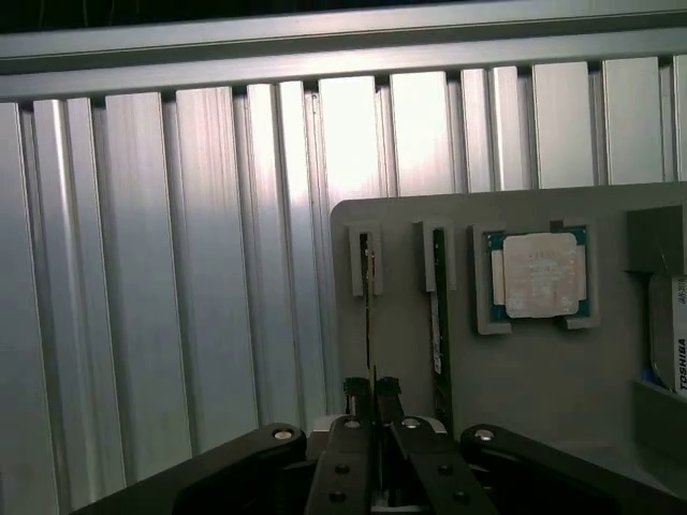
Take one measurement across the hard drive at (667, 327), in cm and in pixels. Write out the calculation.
True size ≈ 5.7 cm
Edge pixels: (667, 276), (667, 387)
Apparent size = 387 − 276 = 111 px
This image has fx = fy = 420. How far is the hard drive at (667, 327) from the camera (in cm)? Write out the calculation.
Distance from the camera = focal length × true size / apparent size = 420 × 5.7 / 111 = 21.6 cm
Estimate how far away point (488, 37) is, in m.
0.233
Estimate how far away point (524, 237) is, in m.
0.215
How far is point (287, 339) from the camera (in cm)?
23.5
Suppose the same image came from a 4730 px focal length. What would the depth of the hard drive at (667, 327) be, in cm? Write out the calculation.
Distance from the camera = focal length × true size / apparent size = 4730 × 5.7 / 111 = 242.9 cm
